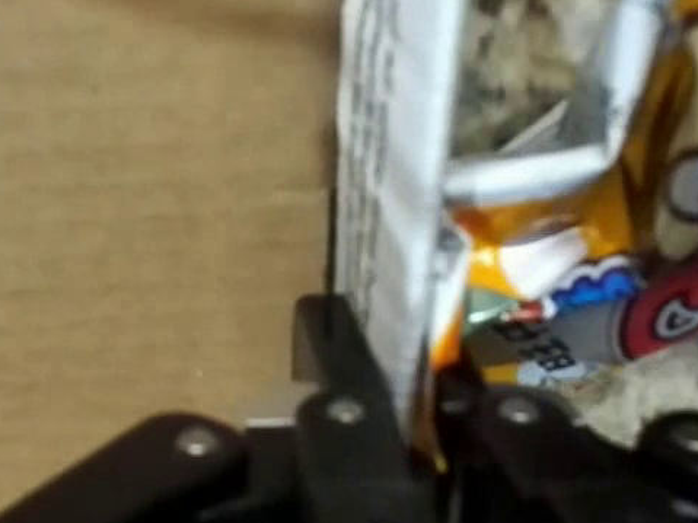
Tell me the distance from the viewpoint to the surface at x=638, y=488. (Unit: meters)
0.110
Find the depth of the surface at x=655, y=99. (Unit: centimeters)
15.9
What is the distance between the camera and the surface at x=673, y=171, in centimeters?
15.5
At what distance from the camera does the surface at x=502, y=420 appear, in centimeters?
13.1
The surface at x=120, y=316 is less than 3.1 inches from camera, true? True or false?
False.
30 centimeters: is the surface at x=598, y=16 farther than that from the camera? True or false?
False.
